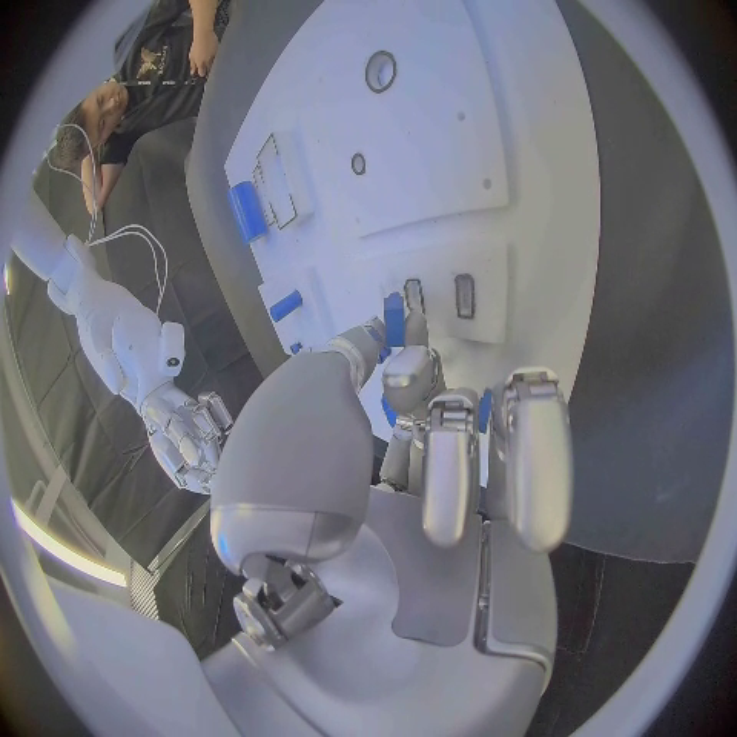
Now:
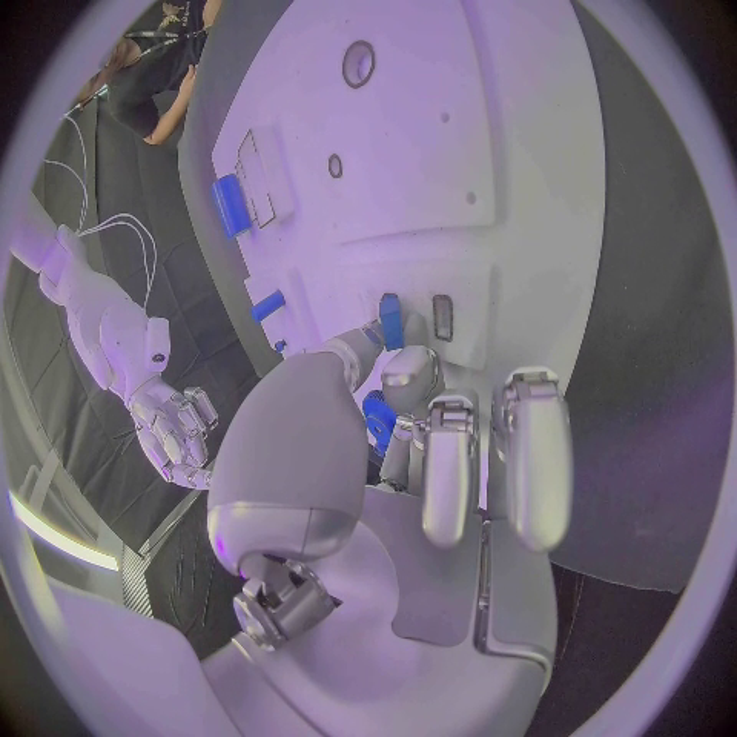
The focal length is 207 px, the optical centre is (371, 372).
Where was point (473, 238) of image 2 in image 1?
[489, 221]
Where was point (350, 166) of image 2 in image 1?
[374, 163]
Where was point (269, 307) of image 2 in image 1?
[286, 308]
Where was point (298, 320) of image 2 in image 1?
[316, 318]
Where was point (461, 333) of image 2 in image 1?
[483, 310]
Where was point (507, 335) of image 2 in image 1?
[525, 308]
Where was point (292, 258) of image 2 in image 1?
[311, 258]
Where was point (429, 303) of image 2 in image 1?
[451, 283]
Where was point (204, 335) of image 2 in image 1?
[214, 350]
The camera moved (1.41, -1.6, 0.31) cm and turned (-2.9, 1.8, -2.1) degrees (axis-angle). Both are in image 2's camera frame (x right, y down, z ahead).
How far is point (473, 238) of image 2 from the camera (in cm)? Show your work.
In image 1: (489, 221)
Lens distortion: too large to triangulate
Estimated depth ≈ 8.8 cm
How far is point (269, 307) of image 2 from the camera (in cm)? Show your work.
In image 1: (286, 308)
Lens distortion: too large to triangulate
Estimated depth ≈ 20.9 cm
